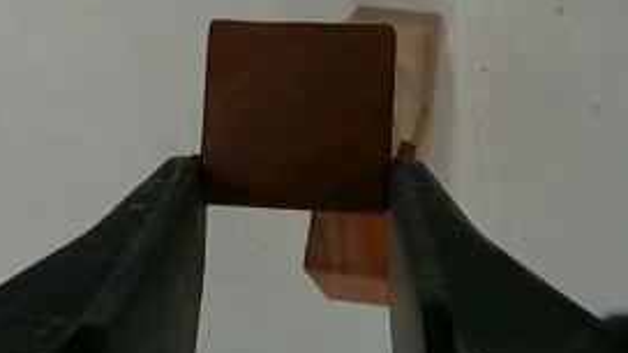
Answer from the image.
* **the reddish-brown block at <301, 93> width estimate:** 3.1 cm.
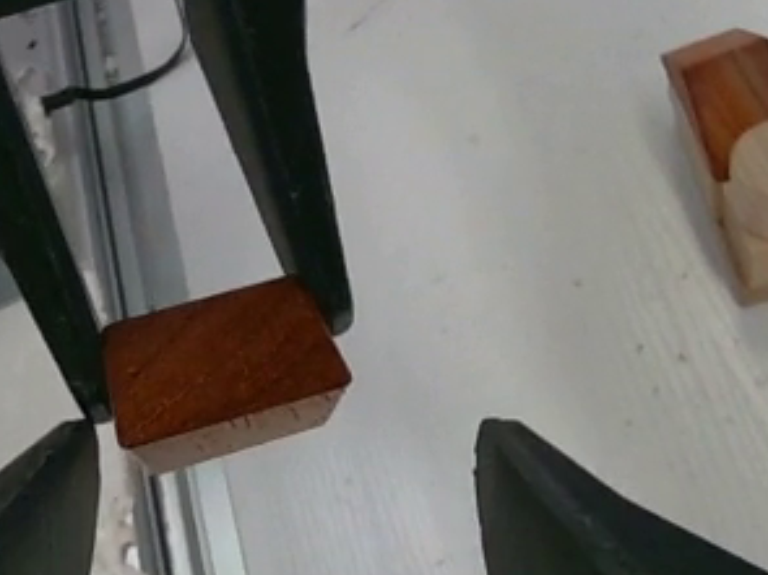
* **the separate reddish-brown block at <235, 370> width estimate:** 3.2 cm.
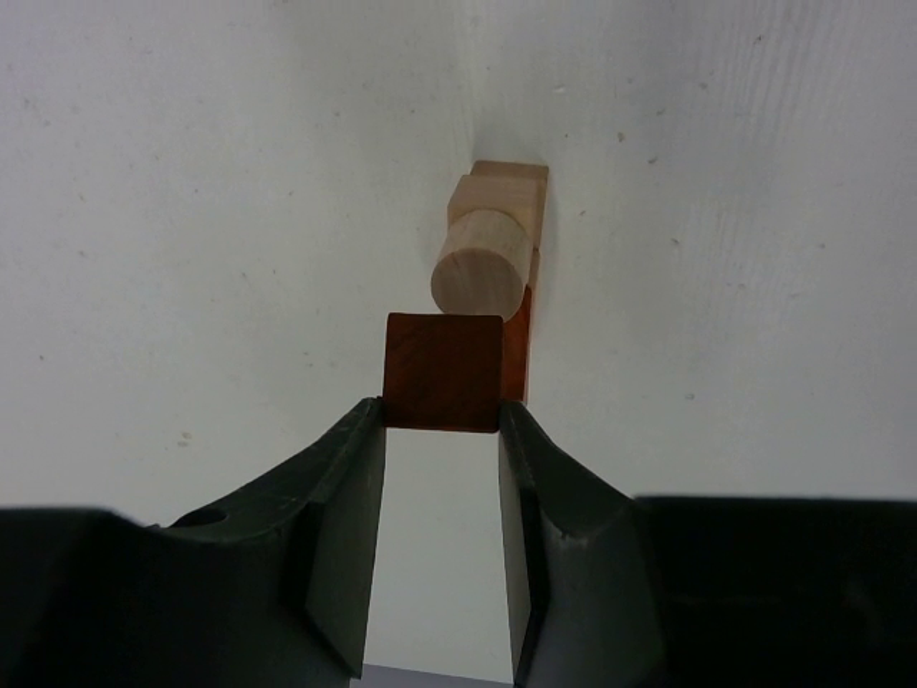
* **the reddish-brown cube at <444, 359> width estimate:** 3.1 cm.
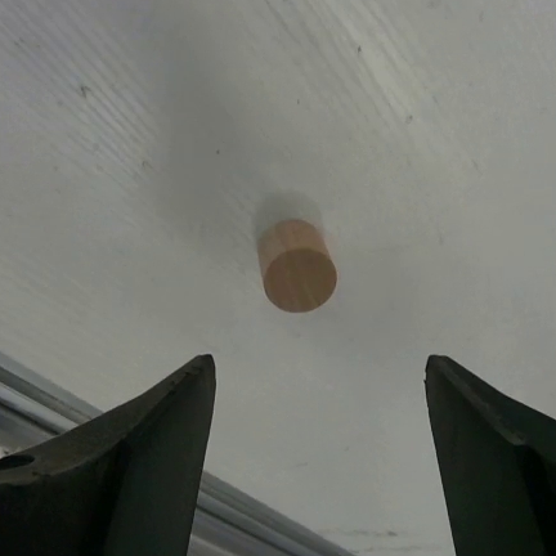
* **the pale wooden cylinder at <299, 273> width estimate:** 2.7 cm.
